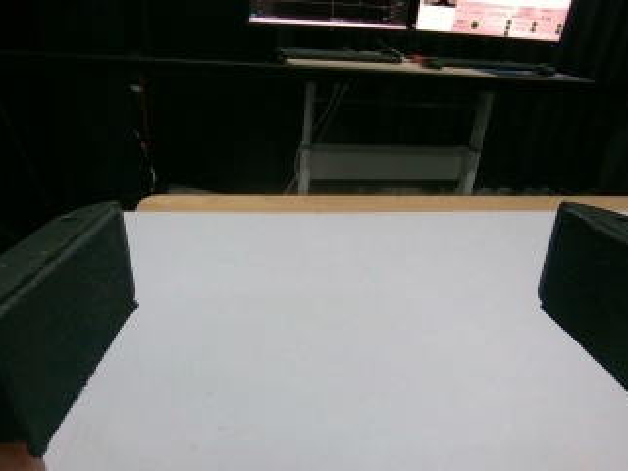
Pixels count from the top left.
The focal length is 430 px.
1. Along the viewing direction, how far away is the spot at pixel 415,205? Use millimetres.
~538 millimetres
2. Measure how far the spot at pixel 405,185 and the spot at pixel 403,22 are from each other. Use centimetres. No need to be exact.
~88 centimetres
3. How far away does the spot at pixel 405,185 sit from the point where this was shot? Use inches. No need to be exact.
~92 inches
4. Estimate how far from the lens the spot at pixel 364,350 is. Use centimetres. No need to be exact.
~27 centimetres
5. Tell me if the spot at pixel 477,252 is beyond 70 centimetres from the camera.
no
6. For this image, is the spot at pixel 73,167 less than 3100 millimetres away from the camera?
yes
